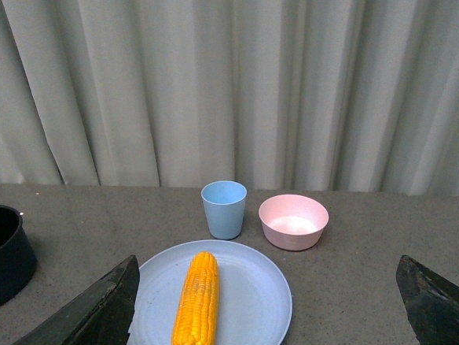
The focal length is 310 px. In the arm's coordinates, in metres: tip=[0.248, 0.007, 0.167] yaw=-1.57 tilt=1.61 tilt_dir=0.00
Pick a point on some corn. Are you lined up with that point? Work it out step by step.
Corn: pixel (192, 336)
Spot straight below the gripper: below the picture
Offset right in the picture: about -0.061 m
Offset up in the picture: about 0.148 m
Picture right, in the arm's axes = (cos(yaw), sin(yaw)) = (cos(-1.57), sin(-1.57)) = (0.001, -1.000)
Picture up, in the arm's axes = (-sin(yaw), cos(yaw)) = (1.000, 0.001)
Move = offset right * picture right + offset up * picture up = -0.061 * (0.001, -1.000) + 0.148 * (1.000, 0.001) = (0.148, 0.061) m
Target = tip + move = (0.248, 0.007) + (0.148, 0.061) = (0.396, 0.068) m
Length of the move = sqrt(0.148^2 + 0.061^2) = 0.160 m
Lined up (within 0.02 m)? 0.160 >= 0.02, so no
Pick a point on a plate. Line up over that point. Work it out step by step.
Plate: pixel (255, 295)
Spot straight below the gripper: below the picture
Offset right in the picture: about 0.012 m
Offset up in the picture: about 0.244 m
Picture right, in the arm's axes = (cos(yaw), sin(yaw)) = (cos(-1.57), sin(-1.57)) = (0.001, -1.000)
Picture up, in the arm's axes = (-sin(yaw), cos(yaw)) = (1.000, 0.001)
Move = offset right * picture right + offset up * picture up = 0.012 * (0.001, -1.000) + 0.244 * (1.000, 0.001) = (0.244, -0.012) m
Target = tip + move = (0.248, 0.007) + (0.244, -0.012) = (0.492, -0.005) m
Length of the move = sqrt(0.244^2 + (-0.012)^2) = 0.244 m
Lined up before moving (within 0.02 m)? 0.244 >= 0.02, so no
